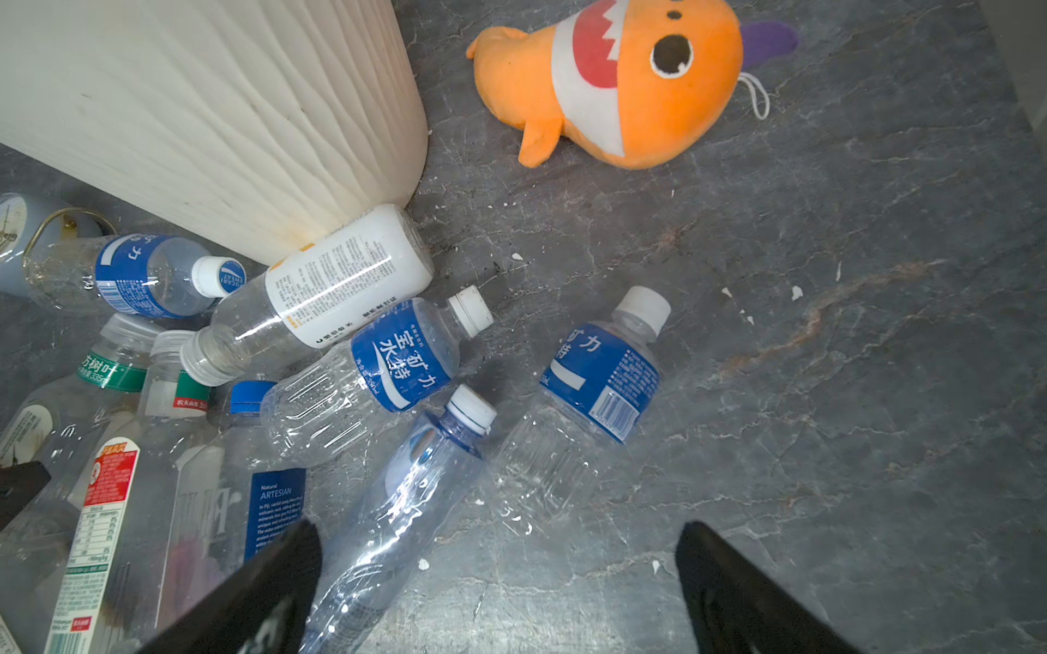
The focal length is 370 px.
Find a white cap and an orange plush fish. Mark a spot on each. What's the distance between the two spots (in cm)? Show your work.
White cap: at (641, 303), depth ≈ 23.4 cm
Orange plush fish: at (623, 78), depth ≈ 22.5 cm
Gap across the image ≈ 13.0 cm
Depth gap = 23.4 - 22.5 = 0.9 cm
Distance = sqrt(gap across the image^2 + depth gap^2) = sqrt(13.0^2 + 0.9^2) = 13.0 cm
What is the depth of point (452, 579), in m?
0.26
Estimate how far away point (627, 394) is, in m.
0.21
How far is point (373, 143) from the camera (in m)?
0.25
